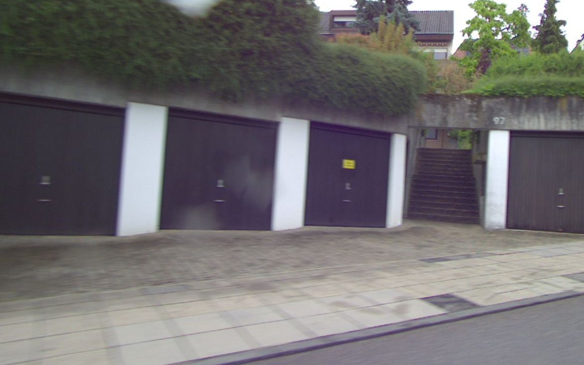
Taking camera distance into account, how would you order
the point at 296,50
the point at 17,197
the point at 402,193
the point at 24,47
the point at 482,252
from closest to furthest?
the point at 482,252 → the point at 24,47 → the point at 17,197 → the point at 296,50 → the point at 402,193

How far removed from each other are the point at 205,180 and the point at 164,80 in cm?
212

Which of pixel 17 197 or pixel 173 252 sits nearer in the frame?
pixel 173 252

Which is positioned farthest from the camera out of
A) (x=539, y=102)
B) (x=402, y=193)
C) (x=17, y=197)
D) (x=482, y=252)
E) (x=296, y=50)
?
(x=402, y=193)

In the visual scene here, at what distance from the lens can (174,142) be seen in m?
10.2

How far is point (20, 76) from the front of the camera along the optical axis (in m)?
8.80

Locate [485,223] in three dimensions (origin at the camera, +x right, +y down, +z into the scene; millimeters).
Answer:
(4780, 966, 11699)

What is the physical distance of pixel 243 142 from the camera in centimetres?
1076

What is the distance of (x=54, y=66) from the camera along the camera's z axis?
9.03 m

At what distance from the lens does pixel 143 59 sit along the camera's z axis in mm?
9258

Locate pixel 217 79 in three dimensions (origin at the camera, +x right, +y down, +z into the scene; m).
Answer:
(-1.48, -1.99, 9.95)

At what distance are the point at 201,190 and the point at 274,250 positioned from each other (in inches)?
111

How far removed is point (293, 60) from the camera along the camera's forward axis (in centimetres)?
1044

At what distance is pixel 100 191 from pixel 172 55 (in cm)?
282

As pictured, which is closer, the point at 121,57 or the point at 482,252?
the point at 482,252

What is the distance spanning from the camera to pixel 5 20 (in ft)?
27.0

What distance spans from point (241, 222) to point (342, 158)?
2916 millimetres

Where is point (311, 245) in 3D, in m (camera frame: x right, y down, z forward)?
(0.36, 1.10, 8.94)

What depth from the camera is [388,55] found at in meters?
11.9

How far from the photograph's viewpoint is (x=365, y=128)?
12.1m

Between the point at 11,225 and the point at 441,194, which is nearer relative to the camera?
the point at 11,225

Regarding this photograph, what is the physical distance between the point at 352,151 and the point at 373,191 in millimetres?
1173

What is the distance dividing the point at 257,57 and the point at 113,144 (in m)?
3.27
